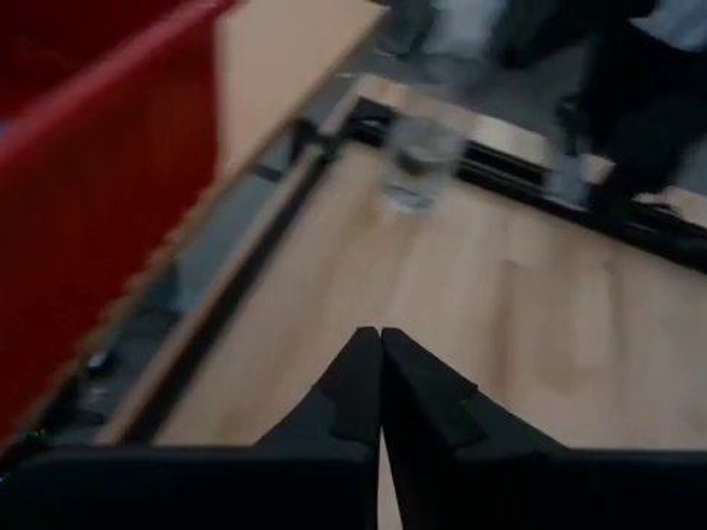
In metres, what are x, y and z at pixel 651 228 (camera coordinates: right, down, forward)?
(0.409, -0.049, 0.659)

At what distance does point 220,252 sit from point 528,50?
1.205ft

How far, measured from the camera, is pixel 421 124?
0.522 metres

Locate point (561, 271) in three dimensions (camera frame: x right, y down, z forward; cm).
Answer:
(25.8, 0.8, 59.6)

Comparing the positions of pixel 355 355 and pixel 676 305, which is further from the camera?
pixel 676 305

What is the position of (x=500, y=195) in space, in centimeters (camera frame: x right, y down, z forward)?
(20.4, -9.7, 67.1)

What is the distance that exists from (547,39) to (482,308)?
35.8cm

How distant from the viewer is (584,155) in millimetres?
712

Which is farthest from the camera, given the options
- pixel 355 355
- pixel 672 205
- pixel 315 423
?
pixel 672 205

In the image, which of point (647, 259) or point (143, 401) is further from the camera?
point (647, 259)

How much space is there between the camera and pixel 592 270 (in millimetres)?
608

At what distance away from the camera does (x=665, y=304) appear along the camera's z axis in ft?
1.945

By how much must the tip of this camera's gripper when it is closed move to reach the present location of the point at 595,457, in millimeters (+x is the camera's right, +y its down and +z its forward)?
(11, -6, -74)

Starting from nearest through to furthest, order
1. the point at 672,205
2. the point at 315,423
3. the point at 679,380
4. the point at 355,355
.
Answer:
the point at 315,423, the point at 355,355, the point at 679,380, the point at 672,205

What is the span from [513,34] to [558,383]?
1.267ft

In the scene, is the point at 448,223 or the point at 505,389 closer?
the point at 505,389

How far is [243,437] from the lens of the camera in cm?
39.6

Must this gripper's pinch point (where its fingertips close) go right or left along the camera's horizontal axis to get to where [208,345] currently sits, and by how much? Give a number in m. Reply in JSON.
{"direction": "left", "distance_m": 0.143}

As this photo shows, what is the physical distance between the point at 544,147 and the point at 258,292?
1.682ft

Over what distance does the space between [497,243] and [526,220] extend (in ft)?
0.243

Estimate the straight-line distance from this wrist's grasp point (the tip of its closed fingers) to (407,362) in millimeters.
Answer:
24

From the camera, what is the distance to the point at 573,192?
66.4cm

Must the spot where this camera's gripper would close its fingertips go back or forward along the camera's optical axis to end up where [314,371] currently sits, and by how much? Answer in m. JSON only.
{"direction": "forward", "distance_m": 0.338}

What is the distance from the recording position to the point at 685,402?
0.505 m

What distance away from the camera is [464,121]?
1.713 ft

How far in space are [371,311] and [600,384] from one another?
25.0 cm

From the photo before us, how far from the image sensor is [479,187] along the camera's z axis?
2.206 feet
